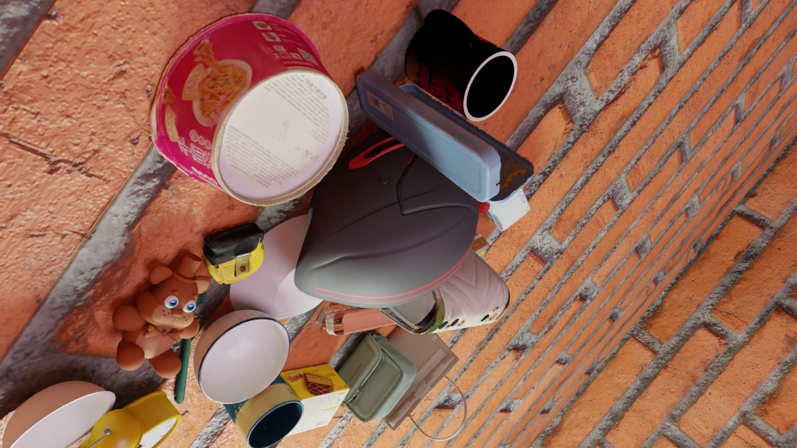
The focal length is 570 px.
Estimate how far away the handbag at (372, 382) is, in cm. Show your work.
Opposite edges: (397, 347), (350, 411)
Actual size ≈ 13.2 cm
Size in pixels = √((397 - 350)² + (411 - 347)²) = 79 px
Depth = focal length · actual size / size in pixels = 570 · 13.2 / 79 = 95.2 cm
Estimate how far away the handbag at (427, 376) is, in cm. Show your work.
Opposite edges: (397, 327), (397, 428)
Actual size ≈ 17.6 cm
Size in pixels = 428 - 327 = 101 px
Depth = focal length · actual size / size in pixels = 570 · 17.6 / 101 = 99.3 cm
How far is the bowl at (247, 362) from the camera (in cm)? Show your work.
Opposite edges: (194, 356), (288, 356)
Actual size ≈ 11.5 cm
Size in pixels = 288 - 194 = 94 px
Depth = focal length · actual size / size in pixels = 570 · 11.5 / 94 = 69.7 cm
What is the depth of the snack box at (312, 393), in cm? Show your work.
Opposite edges: (328, 364), (287, 435)
Actual size ≈ 12.8 cm
Size in pixels = √((328 - 287)² + (435 - 364)²) = 82 px
Depth = focal length · actual size / size in pixels = 570 · 12.8 / 82 = 89.0 cm
